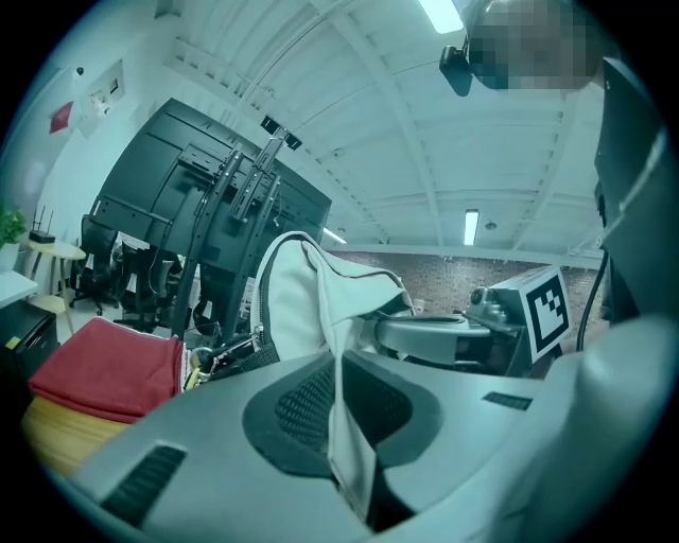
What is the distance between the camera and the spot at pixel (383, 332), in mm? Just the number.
152
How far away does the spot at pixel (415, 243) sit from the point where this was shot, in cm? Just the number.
415.0
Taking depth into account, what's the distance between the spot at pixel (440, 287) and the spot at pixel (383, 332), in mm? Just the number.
4088
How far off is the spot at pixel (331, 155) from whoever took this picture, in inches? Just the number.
84.0
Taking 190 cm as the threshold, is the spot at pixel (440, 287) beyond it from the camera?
Yes
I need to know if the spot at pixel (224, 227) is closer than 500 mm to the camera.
No
